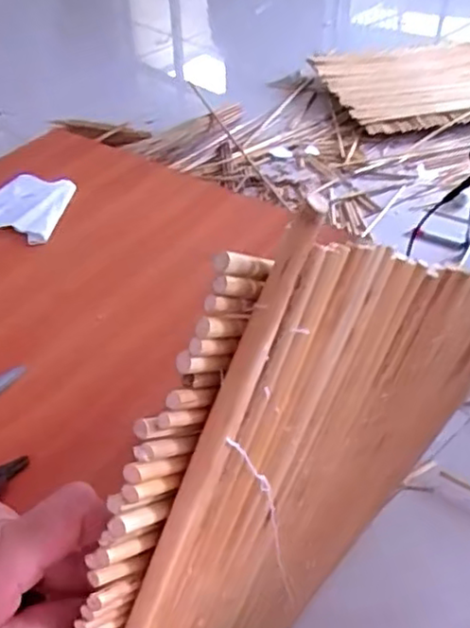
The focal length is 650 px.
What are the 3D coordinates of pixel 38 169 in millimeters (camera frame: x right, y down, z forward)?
(-371, -272, 1206)

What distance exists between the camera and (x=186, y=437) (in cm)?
24.6

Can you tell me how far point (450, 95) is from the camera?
192.8cm

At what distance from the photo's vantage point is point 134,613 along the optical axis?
0.266 meters

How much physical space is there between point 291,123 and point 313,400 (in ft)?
5.731

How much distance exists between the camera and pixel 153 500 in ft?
0.829

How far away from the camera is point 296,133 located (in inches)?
74.20

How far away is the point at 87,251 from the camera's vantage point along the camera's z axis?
3.350 feet

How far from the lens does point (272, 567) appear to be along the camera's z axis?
0.388 meters

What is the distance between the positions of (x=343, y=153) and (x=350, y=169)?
0.127 m

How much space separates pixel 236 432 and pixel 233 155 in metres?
1.606

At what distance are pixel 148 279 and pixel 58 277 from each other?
0.148 meters

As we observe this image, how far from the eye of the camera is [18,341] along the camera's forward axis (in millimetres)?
846

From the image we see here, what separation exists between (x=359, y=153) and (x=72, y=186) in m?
0.882

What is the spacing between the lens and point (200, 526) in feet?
0.873

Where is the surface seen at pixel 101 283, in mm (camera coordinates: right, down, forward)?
(-192, -44, 925)

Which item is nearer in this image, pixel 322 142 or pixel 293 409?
pixel 293 409

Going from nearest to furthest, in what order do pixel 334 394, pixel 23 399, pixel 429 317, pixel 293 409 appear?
pixel 293 409, pixel 334 394, pixel 429 317, pixel 23 399

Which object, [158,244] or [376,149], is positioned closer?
[158,244]

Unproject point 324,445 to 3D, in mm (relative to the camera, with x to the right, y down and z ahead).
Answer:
(48, 71, 356)

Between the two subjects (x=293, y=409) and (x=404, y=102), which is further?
(x=404, y=102)

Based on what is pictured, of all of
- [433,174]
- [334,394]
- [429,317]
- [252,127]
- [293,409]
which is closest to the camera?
[293,409]

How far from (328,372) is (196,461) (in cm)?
8.7
